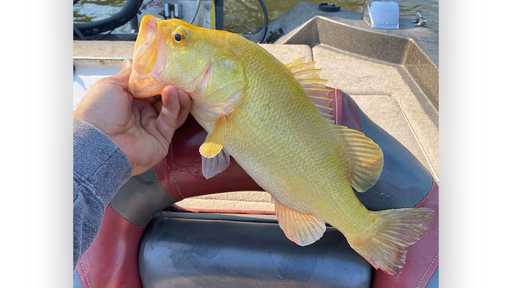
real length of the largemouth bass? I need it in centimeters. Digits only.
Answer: 40.6
